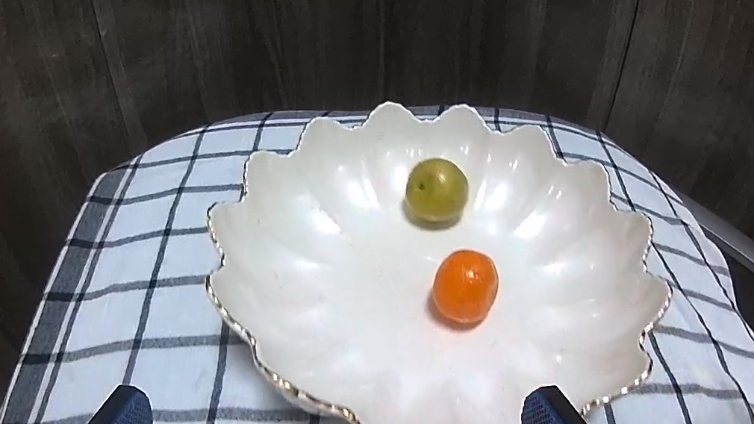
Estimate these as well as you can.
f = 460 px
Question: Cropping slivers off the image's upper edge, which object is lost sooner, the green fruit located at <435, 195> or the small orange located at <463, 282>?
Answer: the green fruit

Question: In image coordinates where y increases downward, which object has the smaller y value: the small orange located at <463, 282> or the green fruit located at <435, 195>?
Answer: the green fruit

